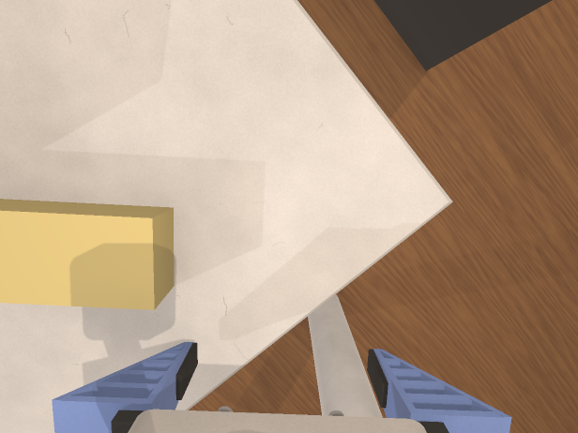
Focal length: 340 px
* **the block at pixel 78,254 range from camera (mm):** 131
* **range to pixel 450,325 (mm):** 935
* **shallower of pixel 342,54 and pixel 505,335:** pixel 342,54
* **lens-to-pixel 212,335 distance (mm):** 166
